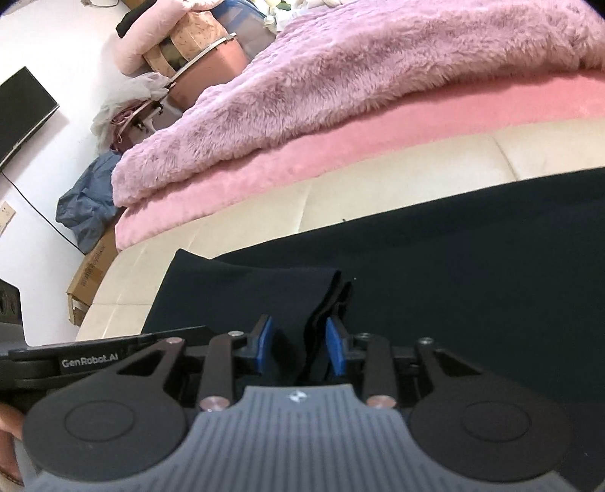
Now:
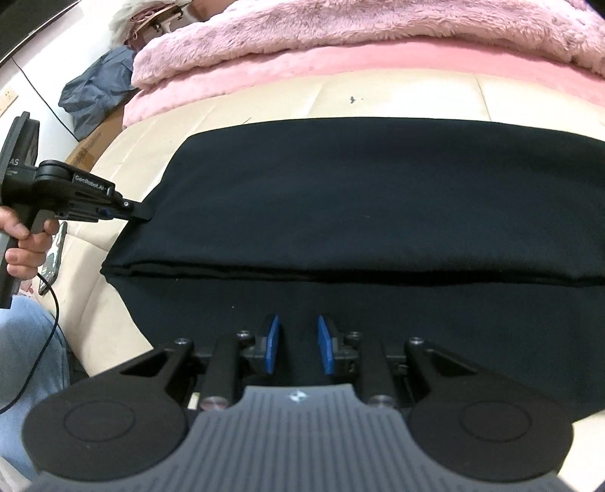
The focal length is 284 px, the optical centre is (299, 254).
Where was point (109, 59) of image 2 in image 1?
[98, 167]
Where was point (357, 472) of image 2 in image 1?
on the gripper
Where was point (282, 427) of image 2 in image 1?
on the gripper
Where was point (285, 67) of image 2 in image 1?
[261, 174]
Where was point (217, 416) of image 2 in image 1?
on the gripper
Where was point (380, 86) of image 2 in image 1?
[378, 189]
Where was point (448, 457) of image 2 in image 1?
on the gripper
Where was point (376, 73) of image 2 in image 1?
[368, 167]
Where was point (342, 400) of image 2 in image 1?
on the gripper
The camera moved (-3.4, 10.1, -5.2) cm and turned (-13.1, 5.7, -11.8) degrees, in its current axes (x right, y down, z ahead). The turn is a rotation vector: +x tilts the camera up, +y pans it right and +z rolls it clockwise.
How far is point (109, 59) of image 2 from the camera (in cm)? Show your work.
Match in image 1: (98, 167)
Lens distortion: too large to triangulate
Estimated depth ≈ 92.9 cm
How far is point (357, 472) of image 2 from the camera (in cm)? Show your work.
Match in image 1: it moves with the camera, so can't triangulate
Estimated depth ≈ 3.7 cm
